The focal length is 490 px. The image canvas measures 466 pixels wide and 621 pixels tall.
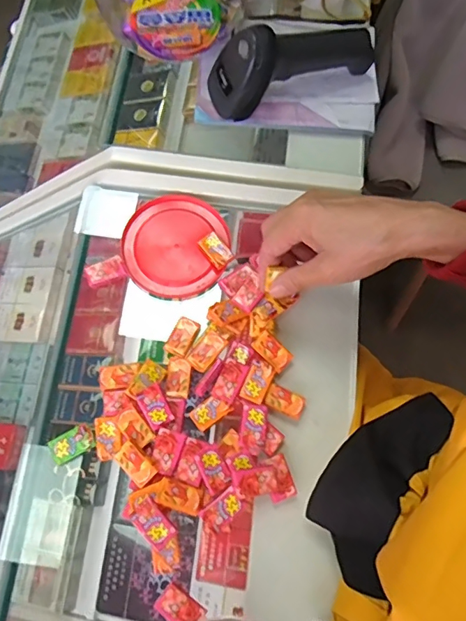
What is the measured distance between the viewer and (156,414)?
403mm

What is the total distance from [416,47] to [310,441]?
839mm

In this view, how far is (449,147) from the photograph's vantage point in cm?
101.1

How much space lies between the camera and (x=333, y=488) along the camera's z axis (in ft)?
1.211

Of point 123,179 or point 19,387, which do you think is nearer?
point 123,179

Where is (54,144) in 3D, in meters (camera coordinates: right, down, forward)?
(-0.287, -0.267, 0.782)

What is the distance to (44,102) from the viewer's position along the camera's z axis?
823 millimetres

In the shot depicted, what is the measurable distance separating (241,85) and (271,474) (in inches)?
14.22

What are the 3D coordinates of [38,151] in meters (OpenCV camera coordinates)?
(-0.316, -0.259, 0.791)

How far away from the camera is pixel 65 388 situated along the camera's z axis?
0.627 metres

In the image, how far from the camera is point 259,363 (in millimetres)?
424

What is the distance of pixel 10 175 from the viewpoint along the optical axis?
2.569 ft

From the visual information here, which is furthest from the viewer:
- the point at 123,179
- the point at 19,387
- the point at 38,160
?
the point at 38,160

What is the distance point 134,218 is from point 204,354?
15.2 centimetres

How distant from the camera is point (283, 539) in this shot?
0.398 m

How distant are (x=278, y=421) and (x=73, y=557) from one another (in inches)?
12.27

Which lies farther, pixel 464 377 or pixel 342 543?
pixel 464 377

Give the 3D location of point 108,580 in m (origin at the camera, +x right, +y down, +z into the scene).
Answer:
(-0.138, 0.299, 0.539)

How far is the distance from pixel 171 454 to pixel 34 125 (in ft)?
2.164

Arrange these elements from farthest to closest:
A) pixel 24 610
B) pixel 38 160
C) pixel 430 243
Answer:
pixel 38 160
pixel 24 610
pixel 430 243

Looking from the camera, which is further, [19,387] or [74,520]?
[19,387]

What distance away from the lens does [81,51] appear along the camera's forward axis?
83.0 cm

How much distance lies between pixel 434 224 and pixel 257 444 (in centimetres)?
21.8
